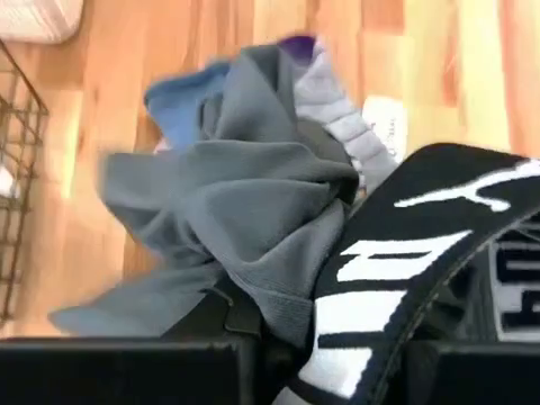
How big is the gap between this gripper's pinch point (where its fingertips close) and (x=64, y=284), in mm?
210

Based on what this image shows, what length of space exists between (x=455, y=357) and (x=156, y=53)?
1.028ft

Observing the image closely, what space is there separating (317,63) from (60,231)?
23.7 centimetres

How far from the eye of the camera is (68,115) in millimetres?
273

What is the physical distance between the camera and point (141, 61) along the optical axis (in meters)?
0.29

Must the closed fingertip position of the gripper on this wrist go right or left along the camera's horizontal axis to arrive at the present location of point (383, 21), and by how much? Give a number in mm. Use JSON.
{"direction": "right", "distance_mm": 98}

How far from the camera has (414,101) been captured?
32.2 centimetres

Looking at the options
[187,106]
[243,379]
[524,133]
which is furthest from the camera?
[524,133]

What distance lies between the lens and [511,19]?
35.3cm

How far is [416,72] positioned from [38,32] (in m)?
0.31

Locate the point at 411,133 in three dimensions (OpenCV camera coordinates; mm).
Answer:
(118, -58, 316)

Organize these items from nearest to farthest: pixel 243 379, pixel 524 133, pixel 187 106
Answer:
pixel 243 379, pixel 187 106, pixel 524 133

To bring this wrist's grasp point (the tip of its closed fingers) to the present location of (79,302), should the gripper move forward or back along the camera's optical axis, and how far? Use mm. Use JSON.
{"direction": "forward", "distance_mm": 140}

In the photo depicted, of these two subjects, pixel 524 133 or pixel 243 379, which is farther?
pixel 524 133

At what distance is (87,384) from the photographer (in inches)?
1.31

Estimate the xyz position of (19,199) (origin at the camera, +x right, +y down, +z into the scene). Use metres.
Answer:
(-0.184, -0.002, 0.253)

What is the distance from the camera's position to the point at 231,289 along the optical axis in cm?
7.5

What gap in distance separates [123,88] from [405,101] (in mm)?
236

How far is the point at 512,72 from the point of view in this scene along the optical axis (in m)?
0.34

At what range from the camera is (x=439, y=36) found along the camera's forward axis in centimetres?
33.8

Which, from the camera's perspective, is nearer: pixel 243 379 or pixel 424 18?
pixel 243 379

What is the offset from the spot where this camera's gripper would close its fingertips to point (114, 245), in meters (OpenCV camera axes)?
(-0.117, 0.012, 0.152)

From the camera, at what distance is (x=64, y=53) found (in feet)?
0.92

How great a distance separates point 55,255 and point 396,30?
339 mm

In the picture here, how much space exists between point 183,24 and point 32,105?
13.9 centimetres

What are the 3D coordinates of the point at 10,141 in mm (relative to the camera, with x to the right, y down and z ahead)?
(-197, -47, 261)

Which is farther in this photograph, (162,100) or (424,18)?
(424,18)
